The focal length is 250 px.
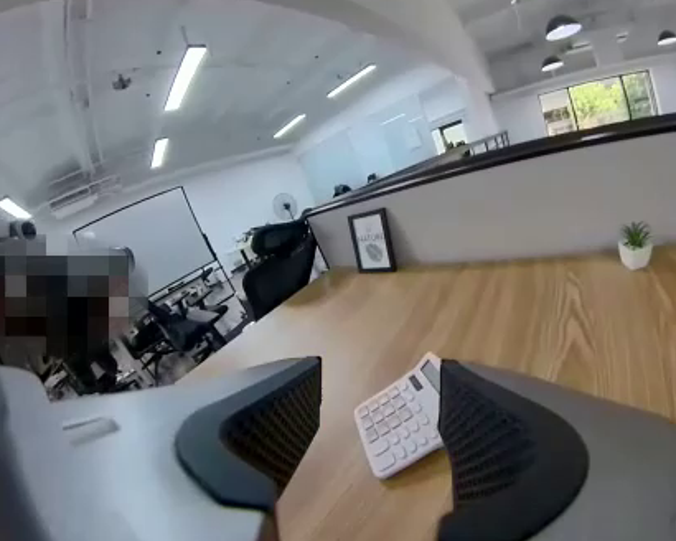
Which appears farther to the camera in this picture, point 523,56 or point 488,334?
point 523,56

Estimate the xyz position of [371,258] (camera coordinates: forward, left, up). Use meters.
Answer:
(0.829, -0.113, 0.041)

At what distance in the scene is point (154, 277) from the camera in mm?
2368

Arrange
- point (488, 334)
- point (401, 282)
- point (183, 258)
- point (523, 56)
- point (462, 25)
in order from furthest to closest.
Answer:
point (523, 56) → point (462, 25) → point (183, 258) → point (401, 282) → point (488, 334)

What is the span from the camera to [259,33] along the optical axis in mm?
2791

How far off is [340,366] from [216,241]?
6197 millimetres

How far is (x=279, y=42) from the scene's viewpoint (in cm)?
316.3

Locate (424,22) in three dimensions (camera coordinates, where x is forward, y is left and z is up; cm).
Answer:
(183.0, -84.6, 270.2)

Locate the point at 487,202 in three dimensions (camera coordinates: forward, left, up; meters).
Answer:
(0.522, -0.362, 0.164)

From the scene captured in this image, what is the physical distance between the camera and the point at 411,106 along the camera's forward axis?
4498 millimetres

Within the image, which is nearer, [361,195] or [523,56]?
[361,195]

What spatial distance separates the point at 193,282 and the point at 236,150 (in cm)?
453.9

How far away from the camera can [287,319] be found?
0.794 meters

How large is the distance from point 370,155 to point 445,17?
342.8cm

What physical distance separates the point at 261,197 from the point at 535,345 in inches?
273.92

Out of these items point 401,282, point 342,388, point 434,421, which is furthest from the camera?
point 401,282

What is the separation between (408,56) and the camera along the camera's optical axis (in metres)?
3.986

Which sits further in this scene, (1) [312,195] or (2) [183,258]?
(1) [312,195]

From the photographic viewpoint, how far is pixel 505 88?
4.567 metres

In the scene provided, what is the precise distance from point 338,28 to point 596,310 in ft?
17.042

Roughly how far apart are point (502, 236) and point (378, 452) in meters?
0.541

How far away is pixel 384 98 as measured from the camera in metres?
4.746

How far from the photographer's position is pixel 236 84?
4016 millimetres
